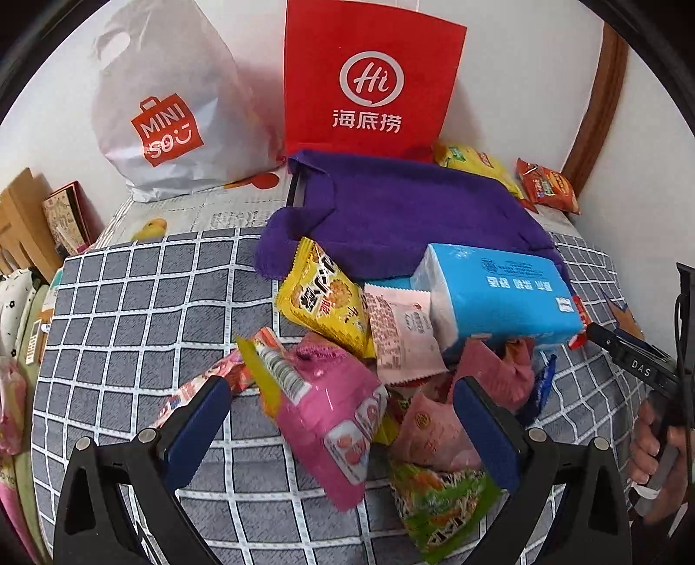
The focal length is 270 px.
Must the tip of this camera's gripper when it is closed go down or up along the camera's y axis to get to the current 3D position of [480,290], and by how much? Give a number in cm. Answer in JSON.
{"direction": "up", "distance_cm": 4.3}

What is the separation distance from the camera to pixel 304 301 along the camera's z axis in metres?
0.191

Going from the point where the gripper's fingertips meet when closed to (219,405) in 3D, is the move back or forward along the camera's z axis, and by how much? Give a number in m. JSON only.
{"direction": "back", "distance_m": 0.038}

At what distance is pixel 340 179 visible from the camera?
13.72 inches

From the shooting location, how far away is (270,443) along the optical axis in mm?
157

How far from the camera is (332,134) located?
0.323 m

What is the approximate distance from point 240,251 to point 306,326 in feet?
0.360

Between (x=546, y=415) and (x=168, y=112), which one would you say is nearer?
(x=546, y=415)

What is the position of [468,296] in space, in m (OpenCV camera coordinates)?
(0.089, -0.004, 0.175)

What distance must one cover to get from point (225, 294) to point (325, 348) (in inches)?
4.75

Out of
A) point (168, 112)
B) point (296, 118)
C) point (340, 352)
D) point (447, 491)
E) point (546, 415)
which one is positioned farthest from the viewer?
point (296, 118)

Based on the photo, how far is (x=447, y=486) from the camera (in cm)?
10.4

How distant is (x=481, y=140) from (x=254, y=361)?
0.588 m

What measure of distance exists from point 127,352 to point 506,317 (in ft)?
1.024

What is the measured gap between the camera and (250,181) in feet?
1.133

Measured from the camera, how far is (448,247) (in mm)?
202

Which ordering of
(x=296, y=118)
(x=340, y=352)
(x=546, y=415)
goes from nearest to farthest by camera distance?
1. (x=340, y=352)
2. (x=546, y=415)
3. (x=296, y=118)

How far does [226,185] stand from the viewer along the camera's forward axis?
13.29 inches

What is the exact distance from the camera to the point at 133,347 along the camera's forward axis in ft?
0.596

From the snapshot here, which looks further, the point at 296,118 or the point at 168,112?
the point at 296,118

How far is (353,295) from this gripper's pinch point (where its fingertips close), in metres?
0.066

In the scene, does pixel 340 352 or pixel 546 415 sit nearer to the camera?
pixel 340 352

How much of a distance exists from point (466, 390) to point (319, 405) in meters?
0.066

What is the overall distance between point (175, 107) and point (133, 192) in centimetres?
17.4

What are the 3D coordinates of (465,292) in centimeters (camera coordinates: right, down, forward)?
(8.8, -0.7, 17.7)

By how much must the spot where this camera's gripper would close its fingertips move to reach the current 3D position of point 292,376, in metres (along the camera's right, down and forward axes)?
(-0.025, 0.002, -0.002)

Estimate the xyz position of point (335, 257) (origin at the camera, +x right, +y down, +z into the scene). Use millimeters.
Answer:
(-6, -37, 220)
